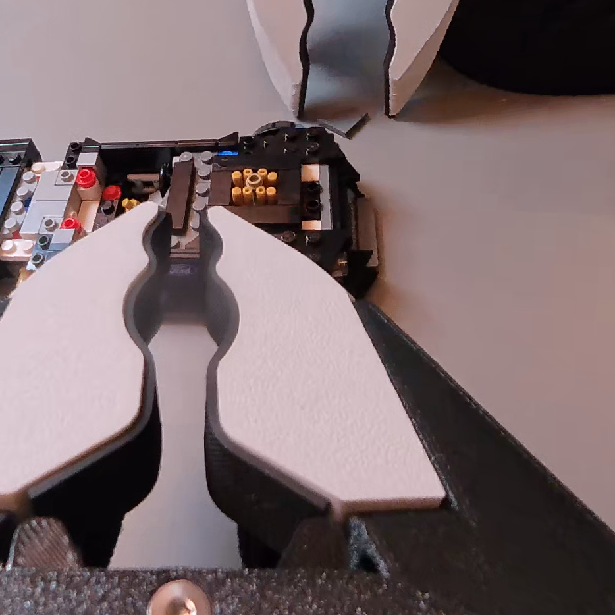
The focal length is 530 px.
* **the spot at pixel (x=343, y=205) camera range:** 19.8 centimeters
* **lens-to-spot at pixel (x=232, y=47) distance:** 26.7 centimeters
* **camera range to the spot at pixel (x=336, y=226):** 18.4 centimeters
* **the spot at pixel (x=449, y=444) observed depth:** 7.8 centimeters
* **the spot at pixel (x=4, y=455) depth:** 6.3 centimeters
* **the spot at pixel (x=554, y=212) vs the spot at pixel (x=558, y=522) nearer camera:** the spot at pixel (x=558, y=522)
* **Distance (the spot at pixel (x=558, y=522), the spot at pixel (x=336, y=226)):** 12.5 centimeters
